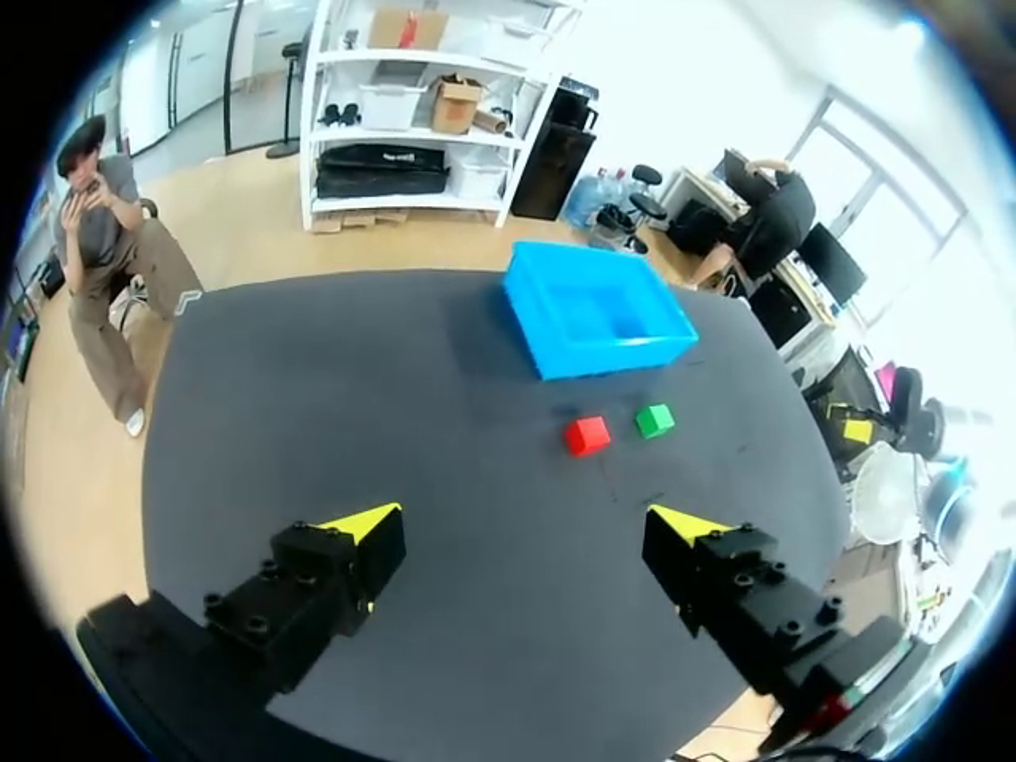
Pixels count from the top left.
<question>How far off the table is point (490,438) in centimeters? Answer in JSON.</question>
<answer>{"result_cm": 0.0}</answer>
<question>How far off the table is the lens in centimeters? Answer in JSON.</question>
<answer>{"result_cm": 28.5}</answer>
